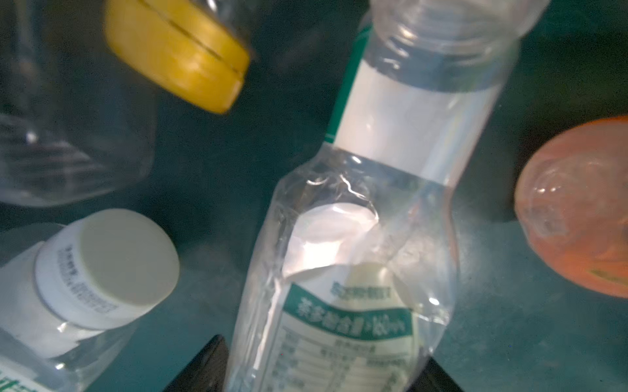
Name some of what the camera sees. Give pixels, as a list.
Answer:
- clear bottle [357, 271]

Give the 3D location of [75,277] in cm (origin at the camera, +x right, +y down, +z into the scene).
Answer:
(-7.4, 1.8, 6.9)

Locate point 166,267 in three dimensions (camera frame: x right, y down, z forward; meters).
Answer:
(-0.060, 0.021, 0.091)

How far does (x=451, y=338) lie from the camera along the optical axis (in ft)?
0.468

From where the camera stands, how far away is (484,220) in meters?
0.114

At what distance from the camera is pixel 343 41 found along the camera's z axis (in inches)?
3.32

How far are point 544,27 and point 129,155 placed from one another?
17.5cm

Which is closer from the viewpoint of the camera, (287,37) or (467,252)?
(287,37)

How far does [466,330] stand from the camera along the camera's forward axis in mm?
141

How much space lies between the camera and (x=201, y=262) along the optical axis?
0.378 feet

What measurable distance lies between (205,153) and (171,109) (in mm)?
20

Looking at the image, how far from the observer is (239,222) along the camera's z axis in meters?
0.109

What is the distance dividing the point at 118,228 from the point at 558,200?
0.172m

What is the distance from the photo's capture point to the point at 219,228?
10.9 centimetres

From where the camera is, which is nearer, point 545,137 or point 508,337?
point 545,137

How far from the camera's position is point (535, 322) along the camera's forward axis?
14.1 centimetres

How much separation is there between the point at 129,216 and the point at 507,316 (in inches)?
8.31

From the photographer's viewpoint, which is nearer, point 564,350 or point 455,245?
point 455,245
